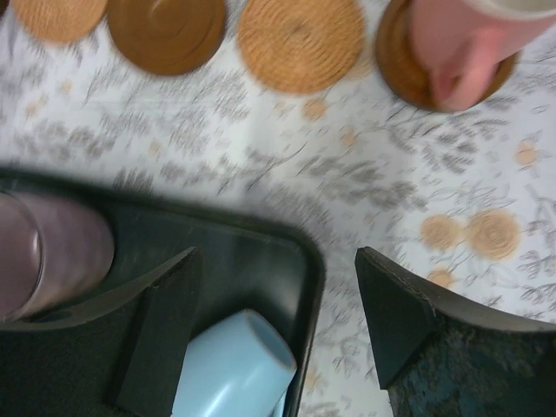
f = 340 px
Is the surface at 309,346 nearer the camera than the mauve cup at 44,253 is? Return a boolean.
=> False
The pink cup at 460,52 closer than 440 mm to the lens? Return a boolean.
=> True
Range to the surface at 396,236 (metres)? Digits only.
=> 0.275
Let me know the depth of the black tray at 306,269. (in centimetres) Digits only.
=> 28.2
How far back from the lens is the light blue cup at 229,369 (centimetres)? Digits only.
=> 22.3
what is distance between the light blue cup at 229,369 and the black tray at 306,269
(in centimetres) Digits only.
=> 9.8
